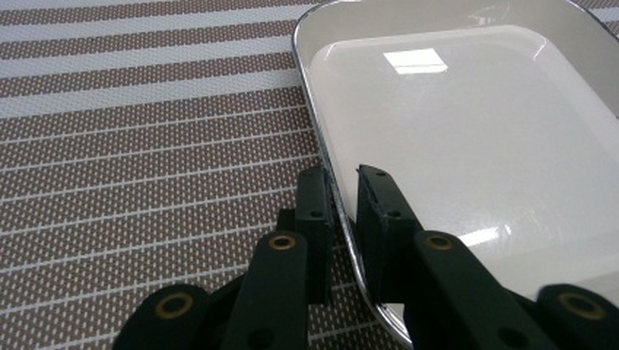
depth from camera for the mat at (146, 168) 12 cm
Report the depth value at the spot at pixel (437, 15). 16 cm
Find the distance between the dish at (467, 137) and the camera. 14 cm
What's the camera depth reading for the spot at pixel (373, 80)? 15 cm
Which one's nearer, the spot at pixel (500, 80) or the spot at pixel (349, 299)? the spot at pixel (349, 299)
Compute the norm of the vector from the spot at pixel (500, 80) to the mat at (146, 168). 17 cm
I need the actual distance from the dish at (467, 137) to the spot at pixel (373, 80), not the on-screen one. 5 cm
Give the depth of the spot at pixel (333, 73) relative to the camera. 15 cm
